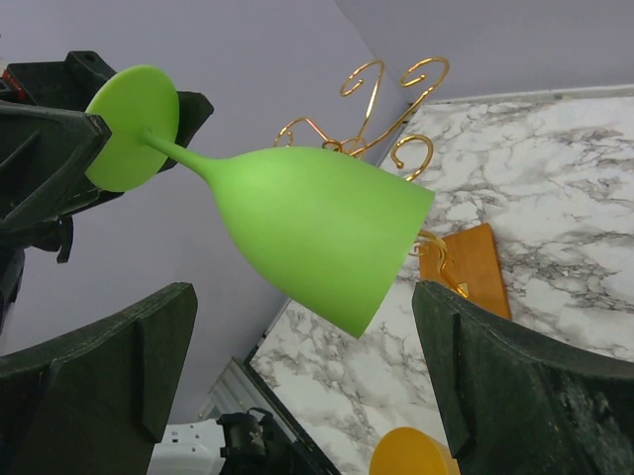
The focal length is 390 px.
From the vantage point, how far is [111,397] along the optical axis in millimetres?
89

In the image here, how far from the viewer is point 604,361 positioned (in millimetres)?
71

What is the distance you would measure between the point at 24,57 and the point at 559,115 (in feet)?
2.73

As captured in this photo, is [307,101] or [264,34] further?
[307,101]

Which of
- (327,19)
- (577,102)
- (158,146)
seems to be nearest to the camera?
(158,146)

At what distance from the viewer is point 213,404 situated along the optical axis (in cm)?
82.5

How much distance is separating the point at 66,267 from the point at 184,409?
391 mm

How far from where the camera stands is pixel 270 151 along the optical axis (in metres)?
0.20

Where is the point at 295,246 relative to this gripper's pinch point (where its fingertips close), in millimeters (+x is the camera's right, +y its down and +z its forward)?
(-4, -16, 21)

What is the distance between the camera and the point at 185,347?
13.8 cm

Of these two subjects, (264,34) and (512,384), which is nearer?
(512,384)

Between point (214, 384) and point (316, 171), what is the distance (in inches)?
31.40

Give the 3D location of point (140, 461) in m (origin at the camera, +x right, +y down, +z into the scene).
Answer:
(-0.048, 0.060, 0.103)

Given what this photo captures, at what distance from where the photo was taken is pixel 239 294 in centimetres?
83.3

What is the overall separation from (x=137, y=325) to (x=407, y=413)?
20.66 inches

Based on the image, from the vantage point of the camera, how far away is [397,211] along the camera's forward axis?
165 millimetres

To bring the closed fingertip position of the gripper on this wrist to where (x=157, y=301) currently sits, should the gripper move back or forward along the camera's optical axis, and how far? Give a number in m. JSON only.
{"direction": "back", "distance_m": 0.029}

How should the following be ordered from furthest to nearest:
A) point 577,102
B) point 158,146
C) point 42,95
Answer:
point 577,102, point 42,95, point 158,146

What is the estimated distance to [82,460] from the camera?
0.08 metres

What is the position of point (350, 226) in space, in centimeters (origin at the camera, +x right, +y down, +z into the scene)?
(1.3, -0.6, 16.4)

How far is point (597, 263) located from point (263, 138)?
0.60 metres

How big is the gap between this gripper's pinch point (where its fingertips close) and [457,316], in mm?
62

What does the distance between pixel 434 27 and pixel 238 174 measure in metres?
0.69

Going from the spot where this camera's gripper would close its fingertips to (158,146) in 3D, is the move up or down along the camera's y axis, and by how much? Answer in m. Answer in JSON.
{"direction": "up", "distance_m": 0.071}

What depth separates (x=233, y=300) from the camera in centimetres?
82.9

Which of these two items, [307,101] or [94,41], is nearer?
[94,41]

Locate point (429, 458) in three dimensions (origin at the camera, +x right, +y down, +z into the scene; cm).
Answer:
(9.7, 19.4, 34.2)
